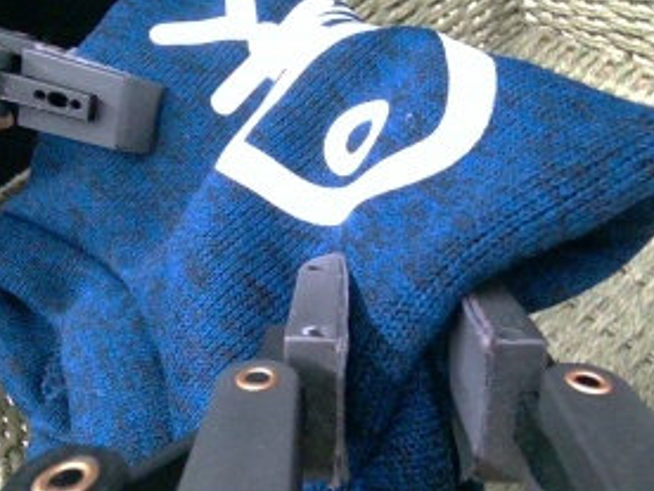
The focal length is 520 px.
So how far away from us is pixel (266, 259) in this picture? around 110 millimetres
So how far away from us is the sweater @ (313, 152) in this picture? around 119 millimetres
So how far away from us is pixel (13, 435) in this picture? around 230 millimetres
So how far away from us is pixel (354, 8) in this picture? around 282 millimetres
So how far away from us is pixel (439, 423) in this picture? around 87 millimetres
So how far away from us is pixel (437, 444) in this picture? around 85 millimetres
Find the depth of pixel (231, 20). around 179 millimetres
How far is pixel (619, 361) from me, looking through this camera? around 206 millimetres
